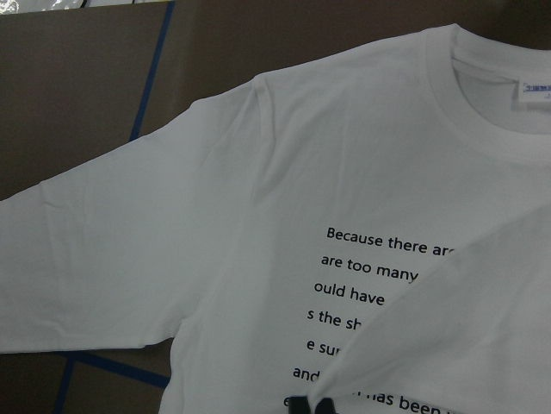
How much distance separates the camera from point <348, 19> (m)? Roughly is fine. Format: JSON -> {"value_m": 0.38}
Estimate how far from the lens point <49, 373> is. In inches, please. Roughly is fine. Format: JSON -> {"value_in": 15}
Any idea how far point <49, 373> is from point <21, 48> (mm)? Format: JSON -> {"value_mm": 413}
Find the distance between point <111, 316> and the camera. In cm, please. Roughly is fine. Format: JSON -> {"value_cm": 38}
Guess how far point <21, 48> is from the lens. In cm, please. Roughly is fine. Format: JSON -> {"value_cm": 52}
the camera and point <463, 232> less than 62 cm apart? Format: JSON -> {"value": true}
